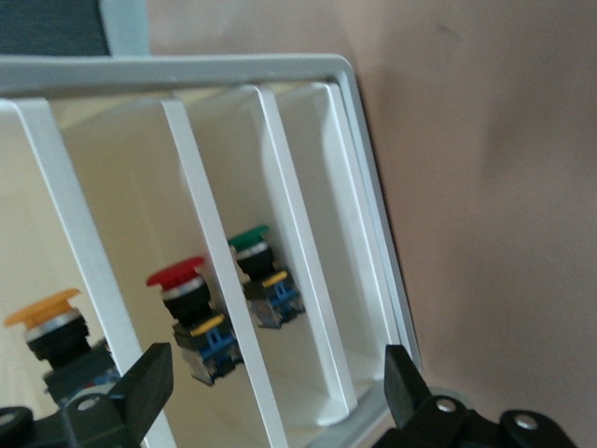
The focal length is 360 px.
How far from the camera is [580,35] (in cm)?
18.4

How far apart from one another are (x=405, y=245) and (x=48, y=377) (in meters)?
0.26

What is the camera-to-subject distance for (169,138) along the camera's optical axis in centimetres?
20.7

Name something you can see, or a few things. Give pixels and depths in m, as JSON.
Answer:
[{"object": "red button", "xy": [187, 304], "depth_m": 0.229}, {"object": "green button", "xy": [256, 266], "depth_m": 0.283}]

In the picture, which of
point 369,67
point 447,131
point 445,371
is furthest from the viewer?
point 445,371

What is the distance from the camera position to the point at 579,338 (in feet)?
0.73

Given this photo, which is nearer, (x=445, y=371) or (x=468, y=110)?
(x=468, y=110)

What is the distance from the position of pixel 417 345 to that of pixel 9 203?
446 mm

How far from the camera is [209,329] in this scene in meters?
0.23

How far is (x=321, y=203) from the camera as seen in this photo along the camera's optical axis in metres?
0.33

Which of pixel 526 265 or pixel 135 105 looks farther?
pixel 526 265

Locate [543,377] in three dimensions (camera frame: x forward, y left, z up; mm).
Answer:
(247, -167, -103)

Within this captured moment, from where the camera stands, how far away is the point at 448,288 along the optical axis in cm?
28.5

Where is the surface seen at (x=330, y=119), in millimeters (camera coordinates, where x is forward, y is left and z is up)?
(292, -24, 87)

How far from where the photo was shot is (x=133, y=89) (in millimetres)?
187

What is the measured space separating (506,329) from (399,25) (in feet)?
0.75

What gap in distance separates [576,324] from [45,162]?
0.989ft

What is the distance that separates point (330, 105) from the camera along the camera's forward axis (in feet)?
0.94
